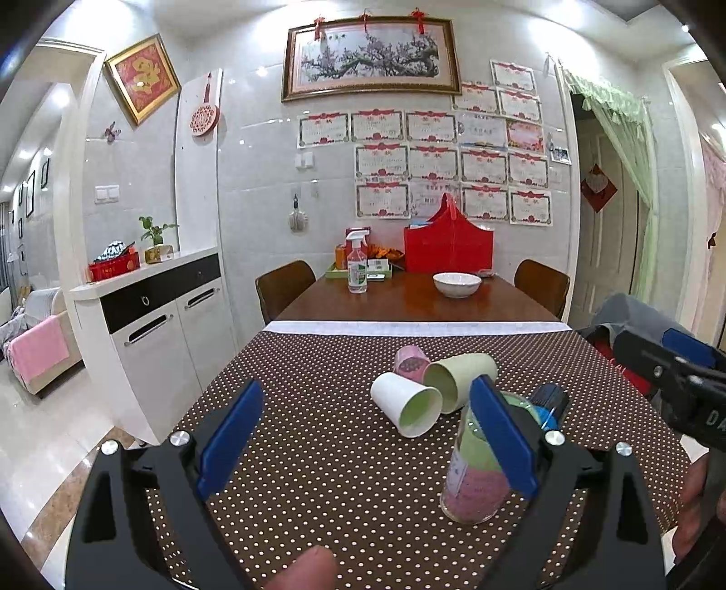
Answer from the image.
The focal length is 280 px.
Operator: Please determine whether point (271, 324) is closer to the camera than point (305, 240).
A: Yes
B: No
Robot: A
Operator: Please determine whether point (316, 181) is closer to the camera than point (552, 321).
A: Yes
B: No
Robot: B
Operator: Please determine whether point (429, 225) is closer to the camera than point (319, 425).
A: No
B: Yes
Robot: A
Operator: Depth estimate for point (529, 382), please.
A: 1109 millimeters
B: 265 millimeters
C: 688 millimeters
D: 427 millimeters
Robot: D
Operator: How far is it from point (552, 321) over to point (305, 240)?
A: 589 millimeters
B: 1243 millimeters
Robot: B
